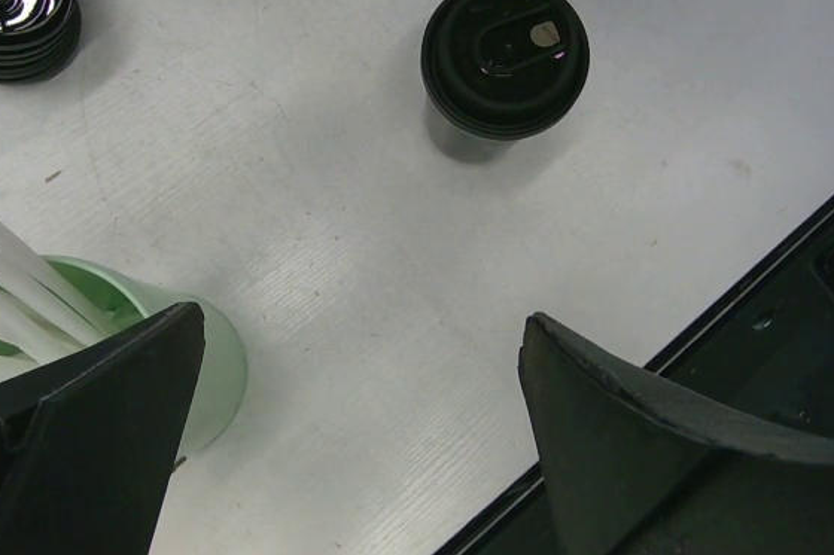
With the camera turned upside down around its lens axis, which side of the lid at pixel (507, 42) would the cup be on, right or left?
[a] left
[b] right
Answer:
b
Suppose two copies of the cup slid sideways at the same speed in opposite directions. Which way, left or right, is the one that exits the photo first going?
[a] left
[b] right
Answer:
a
